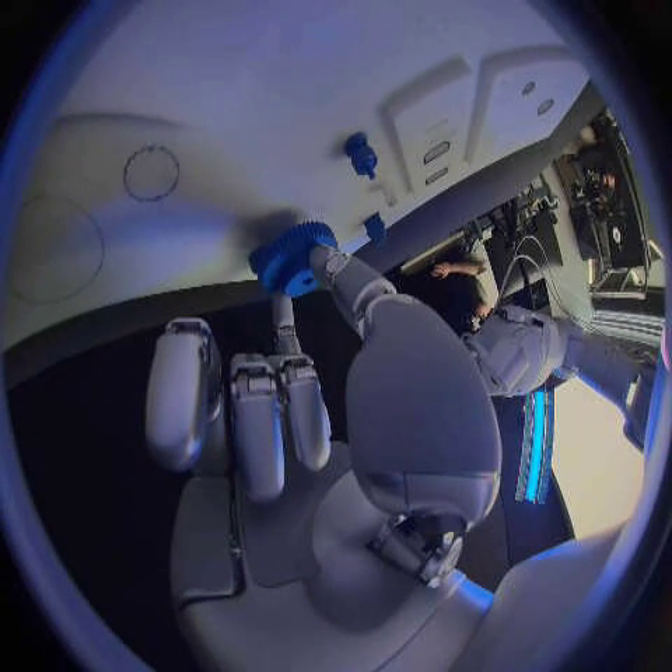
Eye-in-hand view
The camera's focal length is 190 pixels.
[INFO] camera depth of the spot at pixel (265, 143) (centimetres): 6
[INFO] the spot at pixel (273, 213) distance from lens (centimetres): 11
[INFO] line length the spot at pixel (273, 213) to the spot at pixel (311, 142) (centimetres): 5
[INFO] farther target (the spot at pixel (311, 142), the spot at pixel (363, 200)): spot at pixel (363, 200)
[INFO] the spot at pixel (336, 158) camera distance (centimetres): 9
